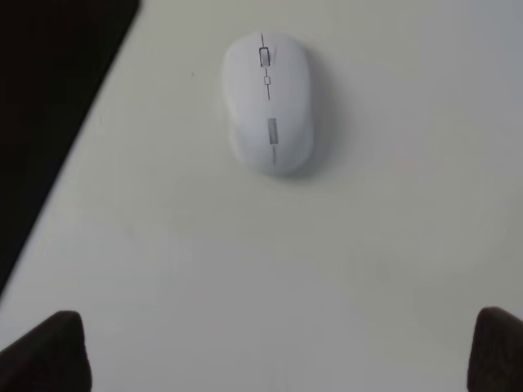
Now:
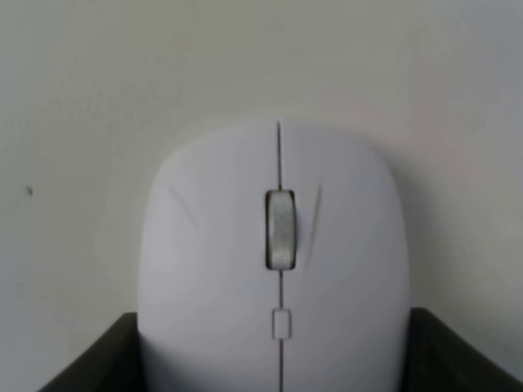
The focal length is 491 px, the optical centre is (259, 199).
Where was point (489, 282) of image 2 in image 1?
[365, 70]
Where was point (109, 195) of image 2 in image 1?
[212, 58]
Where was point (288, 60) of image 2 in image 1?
out of view
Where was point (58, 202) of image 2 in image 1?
[195, 64]
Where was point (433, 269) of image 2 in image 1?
[340, 68]
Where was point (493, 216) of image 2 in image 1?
[357, 42]
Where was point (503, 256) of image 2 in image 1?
[367, 58]
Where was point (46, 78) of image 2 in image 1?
[187, 21]
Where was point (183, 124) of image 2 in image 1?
[234, 28]
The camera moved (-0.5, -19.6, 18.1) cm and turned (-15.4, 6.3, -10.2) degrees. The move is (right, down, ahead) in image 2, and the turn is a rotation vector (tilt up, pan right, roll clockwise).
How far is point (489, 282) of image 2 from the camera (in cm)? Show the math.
In image 1: (365, 70)
Lens distortion: small
With the camera's turn undone = (365, 70) rotated by (15.4, -6.3, 10.2) degrees = (353, -61)
Shift in y = -61 - 282 = -343 px
Pixels from centre = -61 - 199 = -260 px
Depth = (focal length * move down - pixels from centre * move ahead) / shift = (491 * (-19.6) - (-260) * 18.1) / (-343) = (-9623.6 - (-4706)) / (-343) = -4917.6 / (-343) = 14.3 cm
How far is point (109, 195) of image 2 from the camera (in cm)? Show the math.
In image 1: (212, 58)
Lens distortion: small
With the camera's turn undone = (212, 58) rotated by (15.4, -6.3, 10.2) degrees = (190, -117)
Shift in y = -117 - 195 = -312 px
Pixels from centre = -117 - 199 = -316 px
Depth = (focal length * move down - pixels from centre * move ahead) / shift = (491 * (-19.6) - (-316) * 18.1) / (-312) = (-9623.6 - (-5719.6)) / (-312) = -3904 / (-312) = 12.5 cm
